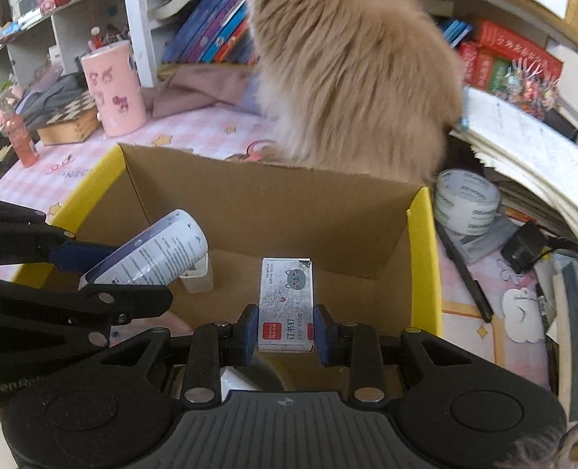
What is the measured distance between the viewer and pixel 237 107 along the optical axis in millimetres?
463

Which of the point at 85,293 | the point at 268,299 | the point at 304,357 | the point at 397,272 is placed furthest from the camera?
the point at 304,357

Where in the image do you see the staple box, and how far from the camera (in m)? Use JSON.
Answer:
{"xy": [286, 305], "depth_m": 0.147}

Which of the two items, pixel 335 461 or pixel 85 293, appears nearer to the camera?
pixel 335 461

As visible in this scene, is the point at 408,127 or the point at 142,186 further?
the point at 408,127

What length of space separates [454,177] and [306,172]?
231mm

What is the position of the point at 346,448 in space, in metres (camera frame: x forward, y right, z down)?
(0.040, 0.010, 0.037)

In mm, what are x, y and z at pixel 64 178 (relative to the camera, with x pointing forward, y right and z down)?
(361, -366, -95)

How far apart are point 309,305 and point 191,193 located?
0.140 meters

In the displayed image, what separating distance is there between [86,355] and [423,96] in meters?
0.331

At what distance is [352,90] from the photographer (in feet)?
0.857

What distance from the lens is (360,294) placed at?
25.5 cm

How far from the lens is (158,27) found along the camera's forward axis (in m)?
0.478

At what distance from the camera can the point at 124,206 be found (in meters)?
0.225

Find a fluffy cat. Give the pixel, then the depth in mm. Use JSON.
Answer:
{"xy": [355, 79], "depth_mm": 254}

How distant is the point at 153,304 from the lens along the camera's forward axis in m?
0.134

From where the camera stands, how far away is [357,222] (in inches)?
8.37

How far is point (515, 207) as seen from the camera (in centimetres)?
31.0

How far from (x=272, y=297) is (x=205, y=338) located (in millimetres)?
69
